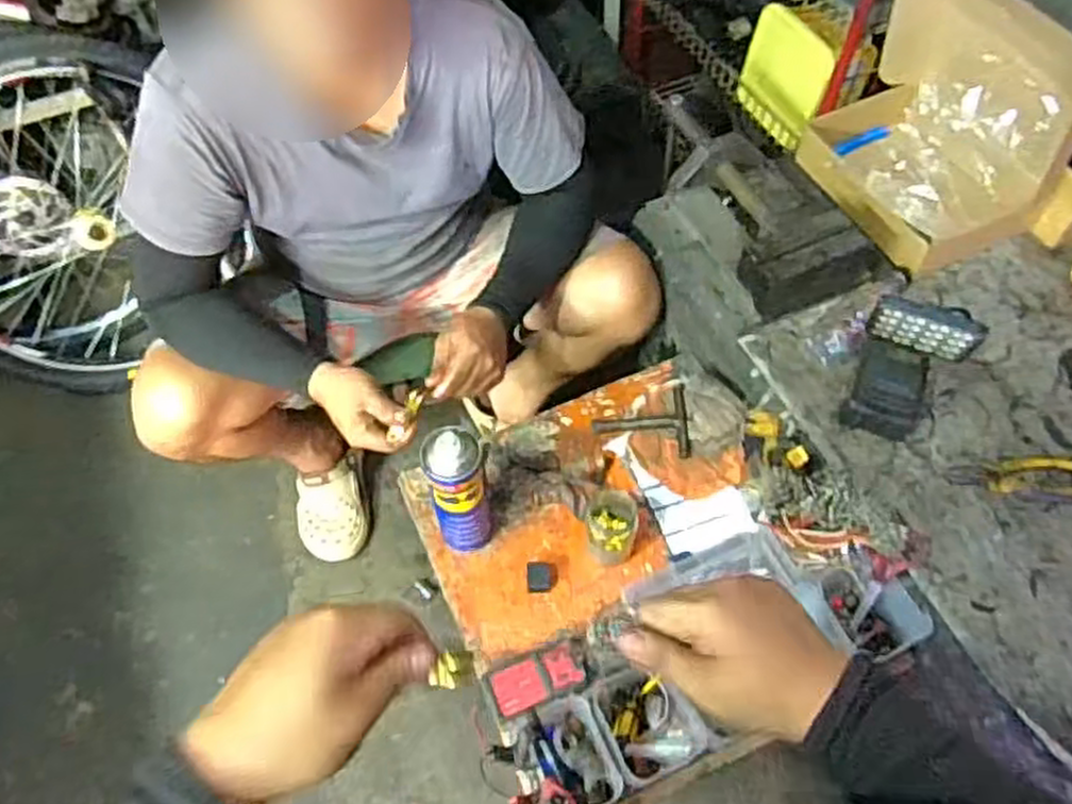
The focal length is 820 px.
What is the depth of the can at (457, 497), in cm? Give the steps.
Opposite edges: (448, 426), (465, 553)
Actual size ~ 14.4 cm
Apparent size = sqrt((465 - 448)**2 + (553 - 426)**2) = 128 px
Depth = focal length * actual size / apparent size = 820 * 14.4 / 128 = 92.2 cm
